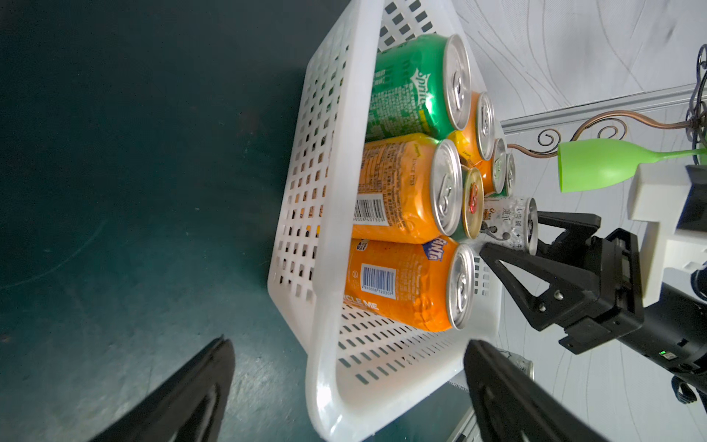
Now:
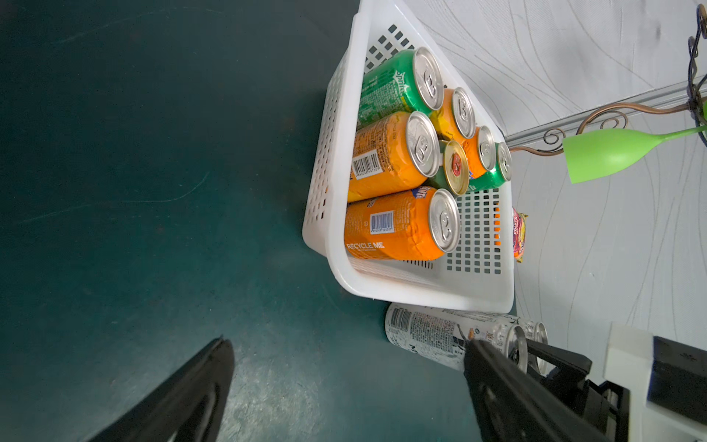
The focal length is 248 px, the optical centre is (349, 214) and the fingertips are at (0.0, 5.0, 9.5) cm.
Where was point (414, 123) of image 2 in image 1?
[438, 158]
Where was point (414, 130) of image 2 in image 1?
[438, 169]
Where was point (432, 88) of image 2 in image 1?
[460, 97]
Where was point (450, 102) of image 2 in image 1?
[473, 113]
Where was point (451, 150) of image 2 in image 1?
[470, 180]
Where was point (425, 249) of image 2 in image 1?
[435, 326]
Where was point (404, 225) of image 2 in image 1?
[411, 295]
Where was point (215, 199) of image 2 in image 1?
[122, 260]
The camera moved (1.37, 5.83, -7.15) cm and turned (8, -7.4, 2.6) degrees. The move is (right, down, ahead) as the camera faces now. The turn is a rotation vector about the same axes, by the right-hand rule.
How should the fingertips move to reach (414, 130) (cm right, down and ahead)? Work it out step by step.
In image 1: (438, 169)
Lens distortion: small
With the camera's turn undone = (438, 169) rotated by (-8, 7.4, -2.6) degrees = (473, 198)
Disparity in y = 198 - 130 = 68 px
Pixels from centre = 198 - 214 = -16 px
Depth = (focal length · move down - pixels from centre · move ahead) / disparity = (248 · 5.83 - (-16) · (-7.15)) / 68 = (1445.84 - 114.4) / 68 = 1331.44 / 68 = 19.6 cm
Right of the camera ≈ 5.1 cm
Down from the camera ≈ -6.3 cm
Offset = (right, down, depth) - fingertips = (5.1, -6.3, 19.6) - (0.0, 5.0, 9.5) = (5.1, -11.3, 10.1) cm
If I closed now, would that point be between the fingertips? no
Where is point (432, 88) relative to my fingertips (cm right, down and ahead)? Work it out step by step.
In image 1: (460, 97)
Lens distortion: small
With the camera's turn undone = (460, 97) rotated by (-8, 7.4, -2.6) degrees = (488, 125)
Disparity in x = 488 - 432 = 56 px
Pixels from centre = 488 - 349 = 139 px
Depth = (focal length · move right - pixels from centre · move ahead) / disparity = (248 · 1.37 - 139 · (-7.15)) / 56 = (339.76 - (-993.85)) / 56 = 1333.61 / 56 = 23.8 cm
Right of the camera ≈ 8.0 cm
Down from the camera ≈ -11.3 cm
Offset = (right, down, depth) - fingertips = (8.0, -11.3, 23.8) - (0.0, 5.0, 9.5) = (8.0, -16.3, 14.3) cm
If I closed now, would that point be between the fingertips? no
